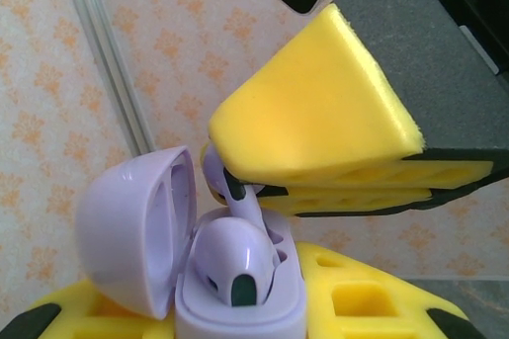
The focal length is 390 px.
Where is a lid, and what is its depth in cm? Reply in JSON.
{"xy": [136, 212], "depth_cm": 5.8}
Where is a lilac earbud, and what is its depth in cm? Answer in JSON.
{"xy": [233, 249], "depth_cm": 5.7}
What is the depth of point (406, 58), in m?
0.078
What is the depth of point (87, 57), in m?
0.705
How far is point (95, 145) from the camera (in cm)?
69.3
